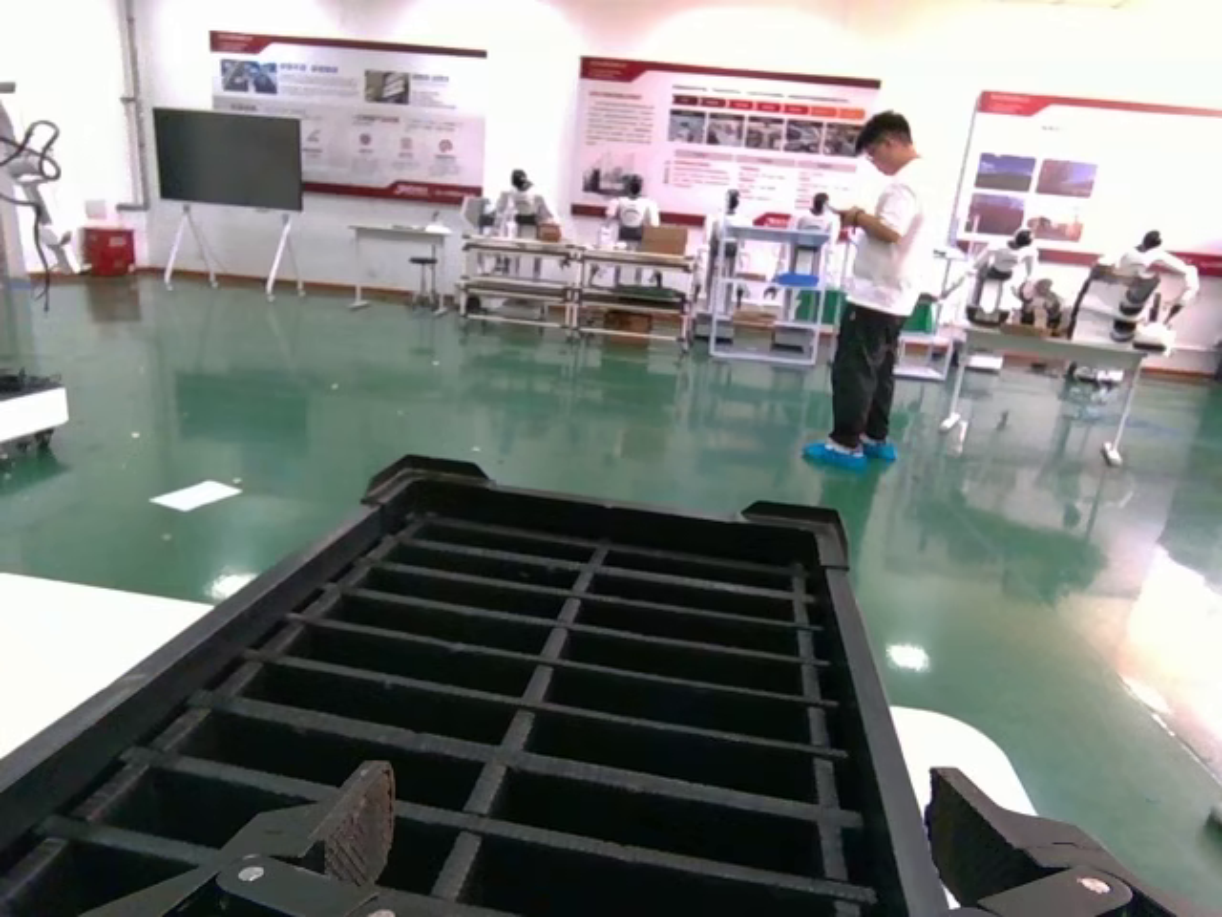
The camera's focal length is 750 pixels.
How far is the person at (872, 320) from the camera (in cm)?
337.2
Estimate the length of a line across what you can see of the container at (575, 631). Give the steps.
Real span: about 34.3 cm
Edge pixels: (115, 686), (881, 686)
Span in pixels = 881 - 115 = 766 px
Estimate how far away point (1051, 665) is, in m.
2.169
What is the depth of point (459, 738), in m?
0.358
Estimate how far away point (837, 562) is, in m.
0.495
